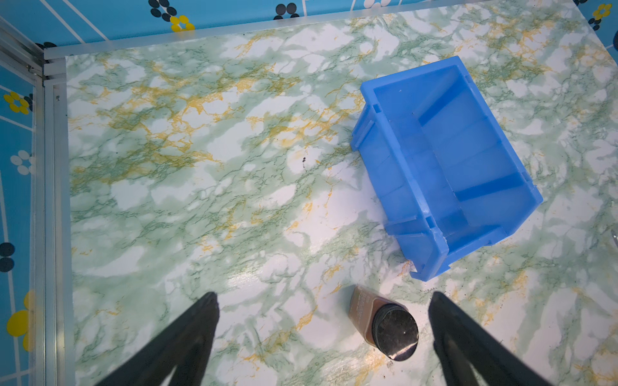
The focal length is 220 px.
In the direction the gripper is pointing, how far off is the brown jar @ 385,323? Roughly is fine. ~6 cm
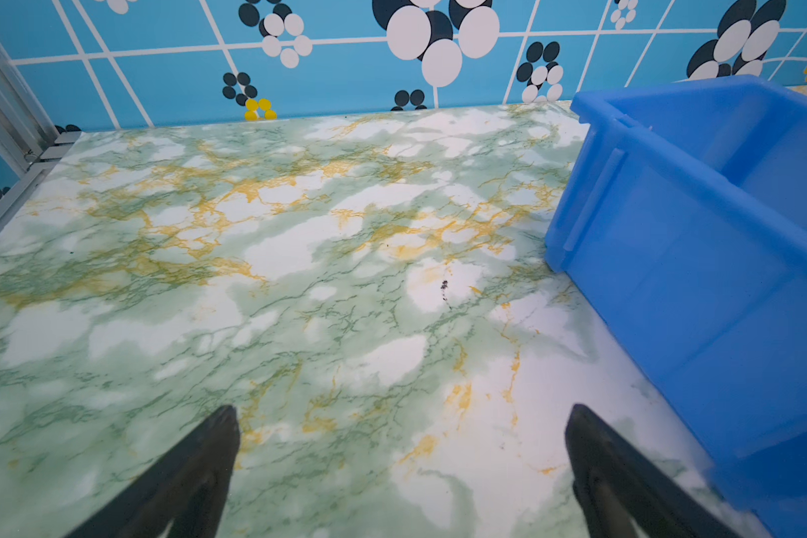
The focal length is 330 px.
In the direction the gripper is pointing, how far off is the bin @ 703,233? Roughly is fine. ~7 cm
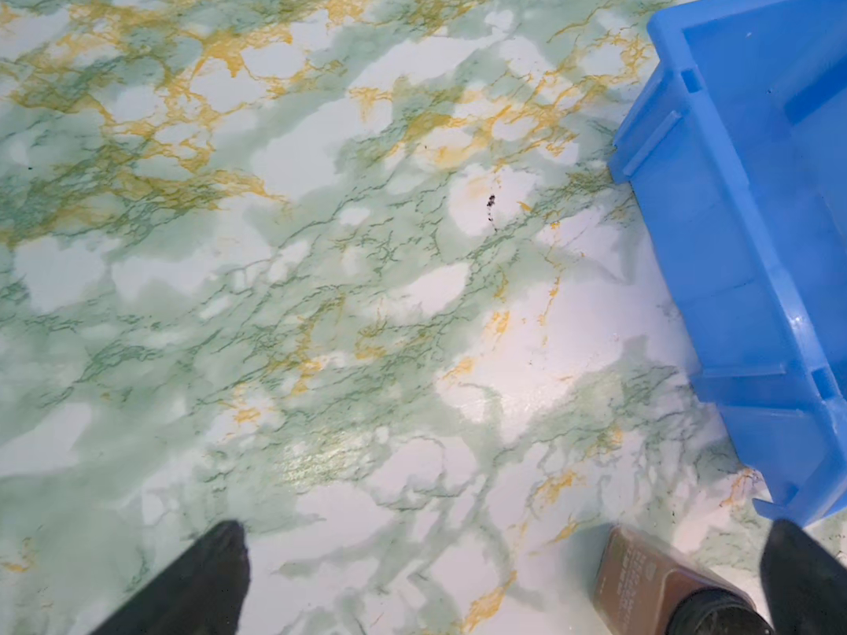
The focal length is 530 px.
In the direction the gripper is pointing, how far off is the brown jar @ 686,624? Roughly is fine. ~6 cm
